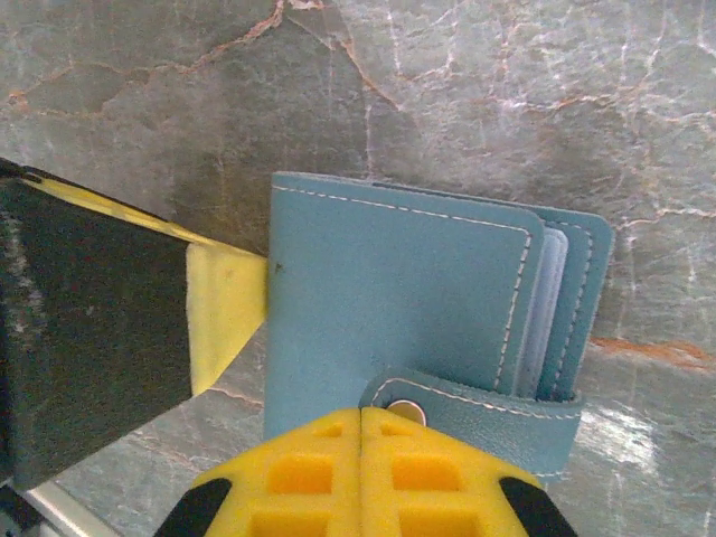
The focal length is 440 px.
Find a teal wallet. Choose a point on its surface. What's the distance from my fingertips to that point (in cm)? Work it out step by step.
Where the fingertips would meet: at (364, 429), depth ≈ 9.3 cm
Teal wallet: at (445, 302), depth ≈ 9.7 cm
Ahead = object depth - fingertip depth = 9.7 - 9.3 = 0.4 cm
Right of the fingertips ≈ 1.8 cm
Down from the fingertips ≈ -2.7 cm
Distance = sqrt(ahead^2 + right^2 + down^2) = sqrt(0.4^2 + 1.8^2 + (-2.7)^2) = 3.3 cm
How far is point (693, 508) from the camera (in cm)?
10.4
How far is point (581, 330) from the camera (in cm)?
9.4
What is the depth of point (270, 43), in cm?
12.1
